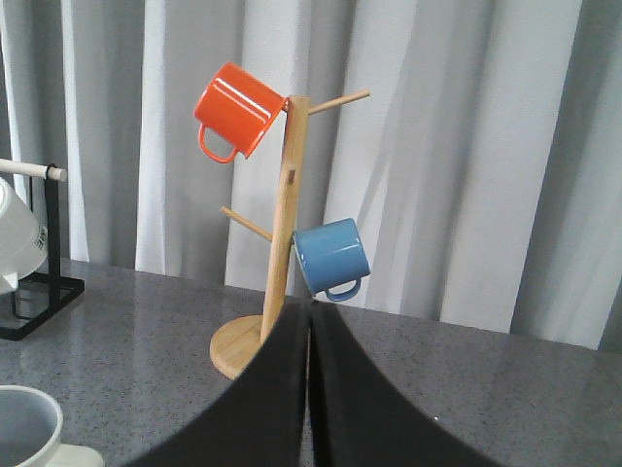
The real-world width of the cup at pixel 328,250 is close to 6.8 centimetres.
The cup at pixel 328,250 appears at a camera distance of 49.2 centimetres.
